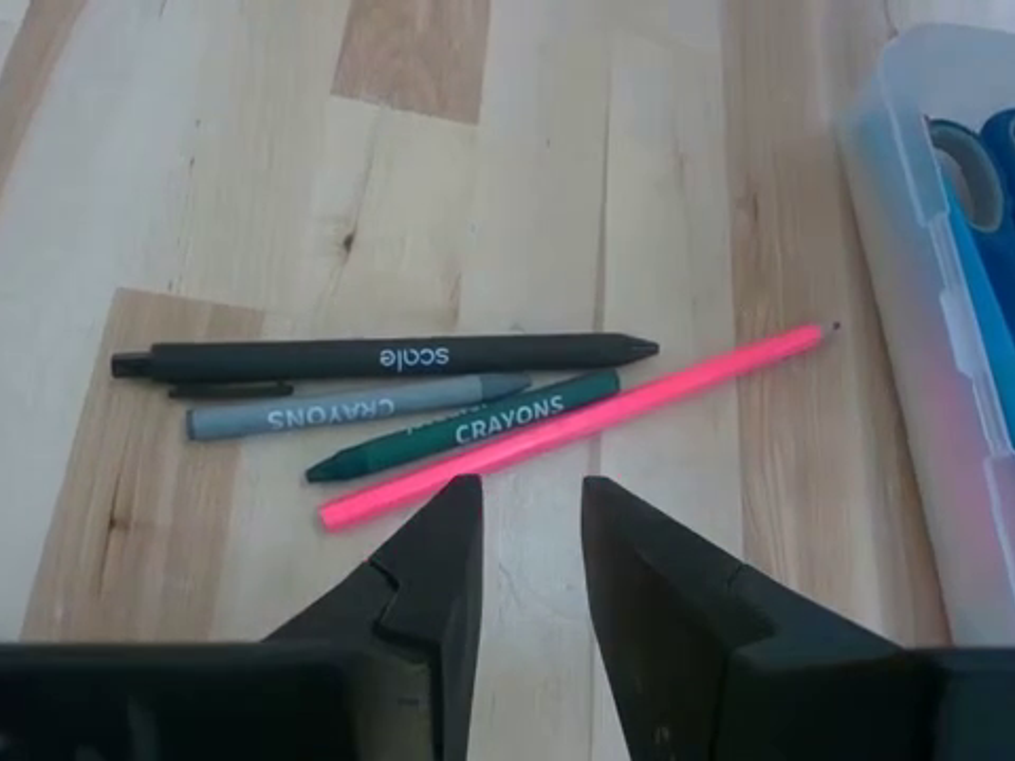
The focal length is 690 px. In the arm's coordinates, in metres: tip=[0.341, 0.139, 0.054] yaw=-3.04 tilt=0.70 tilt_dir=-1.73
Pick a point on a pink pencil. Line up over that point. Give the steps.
Pink pencil: pixel (582, 423)
Where the gripper would land: (448, 543)
Error right in the picture: about 0.036 m
Error up in the picture: about 0.032 m
Picture right, in the arm's axes = (cos(yaw), sin(yaw)) = (cos(-3.04), sin(-3.04)) = (-0.995, -0.101)
Picture up, in the arm's axes = (-sin(yaw), cos(yaw)) = (0.101, -0.995)
Move = error right * picture right + error up * picture up = 0.036 * (-0.995, -0.101) + 0.032 * (0.101, -0.995) = (-0.033, -0.035) m
New position = tip + move = (0.341, 0.139) + (-0.033, -0.035) = (0.308, 0.104) m
Length of the move = sqrt((-0.033)^2 + (-0.035)^2) = 0.048 m
Already lined up (within 0.02 m)? 0.048 >= 0.02, so no
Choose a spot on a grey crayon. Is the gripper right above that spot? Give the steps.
Grey crayon: pixel (360, 413)
Where the gripper would land: (448, 543)
Error right in the picture: about -0.025 m
Error up in the picture: about 0.032 m
Picture right, in the arm's axes = (cos(yaw), sin(yaw)) = (cos(-3.04), sin(-3.04)) = (-0.995, -0.101)
Picture up, in the arm's axes = (-sin(yaw), cos(yaw)) = (0.101, -0.995)
Move = error right * picture right + error up * picture up = -0.025 * (-0.995, -0.101) + 0.032 * (0.101, -0.995) = (0.028, -0.029) m
New position = tip + move = (0.341, 0.139) + (0.028, -0.029) = (0.369, 0.110) m
Length of the move = sqrt(0.028^2 + (-0.029)^2) = 0.040 m
Lined up (within 0.02 m)? 0.040 >= 0.02, so no
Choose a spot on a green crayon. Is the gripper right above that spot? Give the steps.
Green crayon: pixel (466, 430)
Where the gripper would land: (448, 543)
Error right in the picture: about 0.003 m
Error up in the picture: about 0.029 m
Picture right, in the arm's axes = (cos(yaw), sin(yaw)) = (cos(-3.04), sin(-3.04)) = (-0.995, -0.101)
Picture up, in the arm's axes = (-sin(yaw), cos(yaw)) = (0.101, -0.995)
Move = error right * picture right + error up * picture up = 0.003 * (-0.995, -0.101) + 0.029 * (0.101, -0.995) = (0.000, -0.029) m
New position = tip + move = (0.341, 0.139) + (0.000, -0.029) = (0.341, 0.110) m
Length of the move = sqrt(0.000^2 + (-0.029)^2) = 0.029 m
Lined up (within 0.02 m)? 0.029 >= 0.02, so no
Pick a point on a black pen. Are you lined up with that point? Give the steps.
Black pen: pixel (381, 354)
Where the gripper would land: (448, 543)
Error right in the picture: about -0.020 m
Error up in the picture: about 0.047 m
Picture right, in the arm's axes = (cos(yaw), sin(yaw)) = (cos(-3.04), sin(-3.04)) = (-0.995, -0.101)
Picture up, in the arm's axes = (-sin(yaw), cos(yaw)) = (0.101, -0.995)
Move = error right * picture right + error up * picture up = -0.020 * (-0.995, -0.101) + 0.047 * (0.101, -0.995) = (0.025, -0.045) m
New position = tip + move = (0.341, 0.139) + (0.025, -0.045) = (0.366, 0.094) m
Length of the move = sqrt(0.025^2 + (-0.045)^2) = 0.051 m
Lined up (within 0.02 m)? 0.051 >= 0.02, so no
